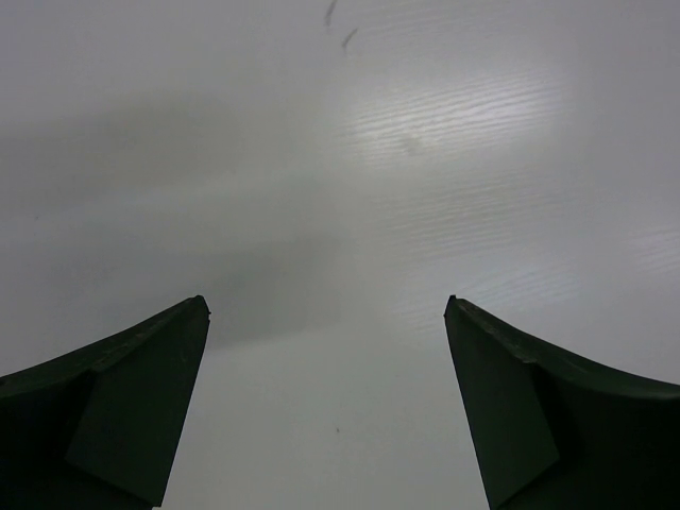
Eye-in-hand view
Compute the depth of the point at 11,182 in camera coordinates. No need to be exact. 231 millimeters
Is the distance from the camera to the point at 70,164 smaller than the distance from the camera to the point at 45,406? no
Distance of the point at 190,341 from the lens? No need to be exact. 133 millimeters
Depth reading at the point at 641,302? No need to be exact. 307 millimeters
